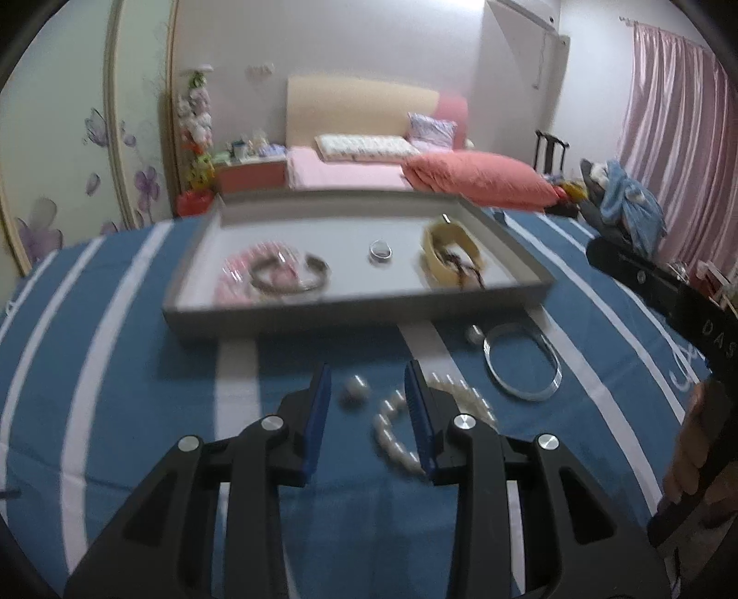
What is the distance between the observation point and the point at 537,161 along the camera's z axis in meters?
2.067

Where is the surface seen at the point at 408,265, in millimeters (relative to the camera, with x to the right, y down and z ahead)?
(39, -34, 271)

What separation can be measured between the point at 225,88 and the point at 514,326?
2209mm

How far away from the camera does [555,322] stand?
0.230 meters

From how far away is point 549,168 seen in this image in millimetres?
2002

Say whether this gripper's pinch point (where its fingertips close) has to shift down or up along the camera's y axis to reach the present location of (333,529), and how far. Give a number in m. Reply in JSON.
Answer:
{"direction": "down", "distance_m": 0.073}

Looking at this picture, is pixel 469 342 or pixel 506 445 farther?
pixel 469 342

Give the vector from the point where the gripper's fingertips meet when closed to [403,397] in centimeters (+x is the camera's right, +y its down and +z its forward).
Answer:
(2.1, 2.2, 2.8)

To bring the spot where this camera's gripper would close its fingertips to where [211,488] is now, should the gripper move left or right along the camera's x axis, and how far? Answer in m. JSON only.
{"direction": "left", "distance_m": 0.041}

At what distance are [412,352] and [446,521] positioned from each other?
114 millimetres

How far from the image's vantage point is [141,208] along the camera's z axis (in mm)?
1140

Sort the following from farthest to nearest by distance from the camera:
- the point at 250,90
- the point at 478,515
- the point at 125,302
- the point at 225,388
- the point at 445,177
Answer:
the point at 250,90 > the point at 445,177 > the point at 125,302 > the point at 225,388 > the point at 478,515

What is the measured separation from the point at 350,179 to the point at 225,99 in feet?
4.003

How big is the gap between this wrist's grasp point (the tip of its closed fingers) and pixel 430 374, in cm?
6.3

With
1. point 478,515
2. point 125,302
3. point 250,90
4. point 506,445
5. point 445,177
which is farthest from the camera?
point 250,90

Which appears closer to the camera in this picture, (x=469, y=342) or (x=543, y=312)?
(x=469, y=342)

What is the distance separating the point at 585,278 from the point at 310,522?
0.411 meters

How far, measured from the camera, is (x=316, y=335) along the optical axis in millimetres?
193

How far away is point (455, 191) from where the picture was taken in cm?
109.1

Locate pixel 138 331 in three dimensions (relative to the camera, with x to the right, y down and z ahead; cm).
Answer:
(-18.4, 2.5, 17.1)

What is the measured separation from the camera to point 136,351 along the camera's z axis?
15.7 centimetres

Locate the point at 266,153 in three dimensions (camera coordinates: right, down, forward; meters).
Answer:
(-0.680, -0.983, 1.624)

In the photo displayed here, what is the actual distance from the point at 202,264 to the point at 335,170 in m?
1.402

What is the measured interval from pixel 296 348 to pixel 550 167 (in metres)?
2.792

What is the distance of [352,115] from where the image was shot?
68.99 inches

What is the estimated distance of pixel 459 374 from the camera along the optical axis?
17.9cm

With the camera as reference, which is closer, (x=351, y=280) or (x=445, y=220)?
(x=351, y=280)
